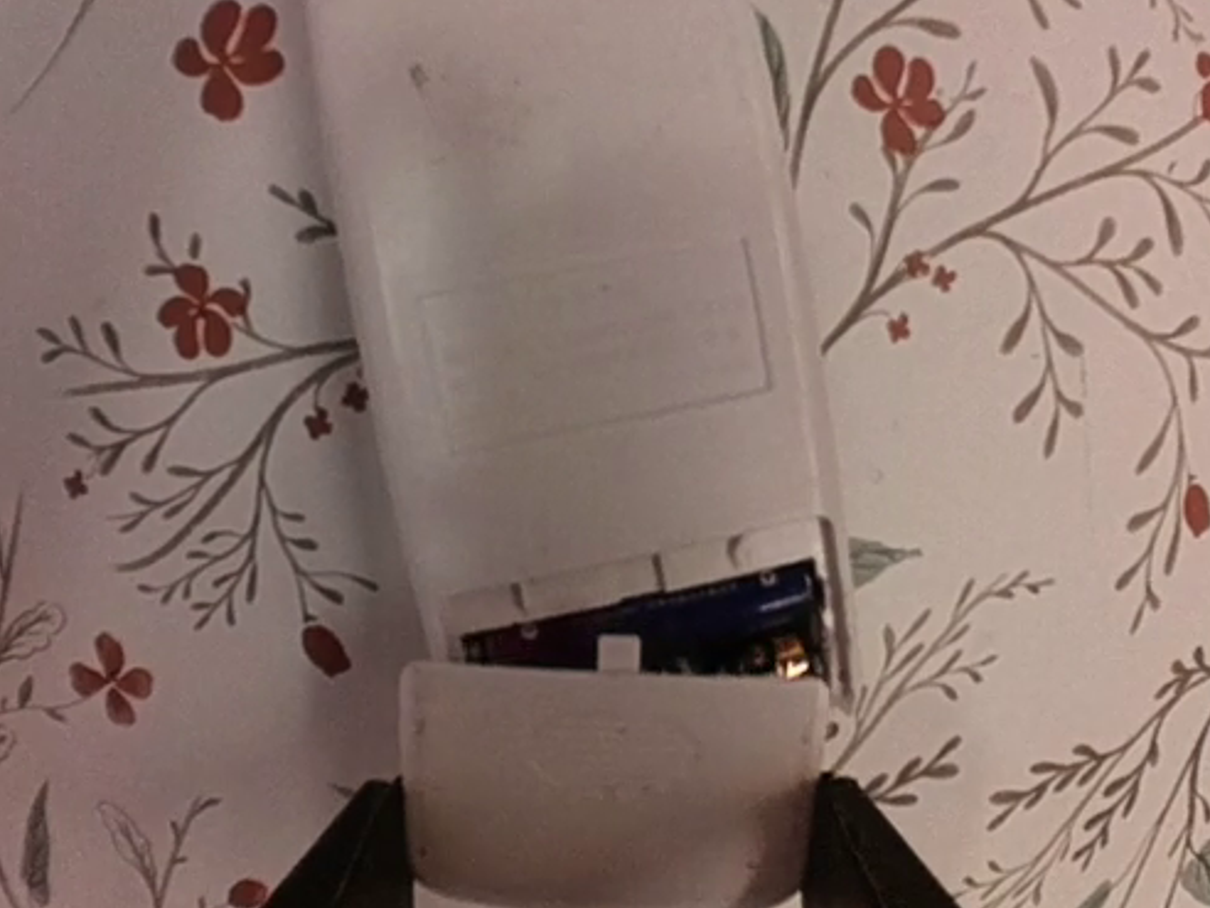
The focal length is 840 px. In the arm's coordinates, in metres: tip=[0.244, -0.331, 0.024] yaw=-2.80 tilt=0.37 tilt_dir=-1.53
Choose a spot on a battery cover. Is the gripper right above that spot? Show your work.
Battery cover: at (613, 803)
Where the gripper would land: (607, 827)
Offset right in the picture ~ 0.000 m
Offset up in the picture ~ 0.006 m
Picture right, in the arm's axes = (cos(yaw), sin(yaw)) = (cos(-2.80), sin(-2.80)) = (-0.942, -0.335)
Picture up, in the arm's axes = (-sin(yaw), cos(yaw)) = (0.335, -0.942)
Move = offset right * picture right + offset up * picture up = 0.000 * (-0.942, -0.335) + 0.006 * (0.335, -0.942) = (0.002, -0.006) m
Goal = tip + move = (0.244, -0.331) + (0.002, -0.006) = (0.246, -0.337) m
Distance to move = sqrt(0.002**2 + (-0.006)**2) = 0.006 m
Lined up (within 0.02 m)? 0.006 < 0.02, so yes
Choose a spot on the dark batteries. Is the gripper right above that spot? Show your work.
Dark batteries: at (687, 623)
Where the gripper would land: (607, 827)
Offset right in the picture ~ 0.011 m
Offset up in the picture ~ 0.024 m
Picture right, in the arm's axes = (cos(yaw), sin(yaw)) = (cos(-2.80), sin(-2.80)) = (-0.942, -0.335)
Picture up, in the arm's axes = (-sin(yaw), cos(yaw)) = (0.335, -0.942)
Move = offset right * picture right + offset up * picture up = 0.011 * (-0.942, -0.335) + 0.024 * (0.335, -0.942) = (-0.002, -0.026) m
Goal = tip + move = (0.244, -0.331) + (-0.002, -0.026) = (0.242, -0.357) m
Distance to move = sqrt((-0.002)**2 + (-0.026)**2) = 0.026 m
Lined up (within 0.02 m)? 0.026 >= 0.02, so no
